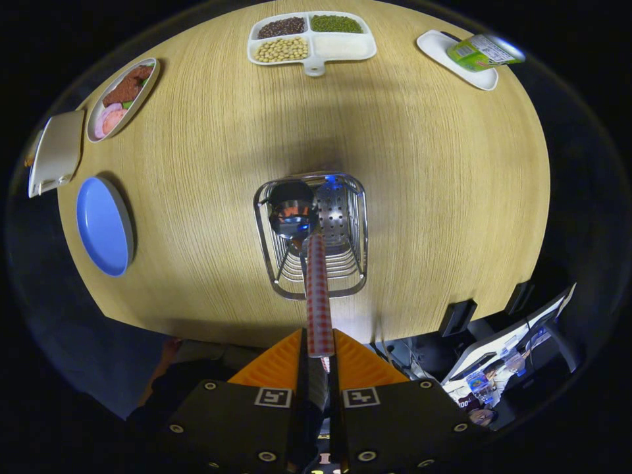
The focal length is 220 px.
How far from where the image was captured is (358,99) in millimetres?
185

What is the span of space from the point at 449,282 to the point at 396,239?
0.126 m

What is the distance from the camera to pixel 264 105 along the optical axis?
19.3 centimetres

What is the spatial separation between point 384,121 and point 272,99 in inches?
4.93

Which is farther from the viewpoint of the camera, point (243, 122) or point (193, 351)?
point (193, 351)

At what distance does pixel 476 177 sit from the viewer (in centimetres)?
20.6

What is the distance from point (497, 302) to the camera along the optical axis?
0.291 metres

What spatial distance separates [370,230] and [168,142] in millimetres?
296

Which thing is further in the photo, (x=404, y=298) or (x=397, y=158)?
(x=404, y=298)

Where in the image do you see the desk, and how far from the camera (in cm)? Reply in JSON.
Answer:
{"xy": [440, 185], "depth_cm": 21.6}

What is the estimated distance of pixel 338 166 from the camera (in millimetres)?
218

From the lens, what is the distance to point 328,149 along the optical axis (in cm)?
21.1

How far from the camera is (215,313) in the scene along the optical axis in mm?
323

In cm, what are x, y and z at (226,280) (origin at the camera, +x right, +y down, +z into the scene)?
(-13.2, 7.2, 29.1)

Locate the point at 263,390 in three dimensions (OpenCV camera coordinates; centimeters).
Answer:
(-2.1, 6.8, 6.2)

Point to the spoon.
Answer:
(317, 289)

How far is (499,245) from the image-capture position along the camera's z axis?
0.241 m

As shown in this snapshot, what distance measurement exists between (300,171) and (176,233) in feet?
0.663

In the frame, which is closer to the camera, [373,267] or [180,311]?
[373,267]

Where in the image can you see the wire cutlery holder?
[353, 264]
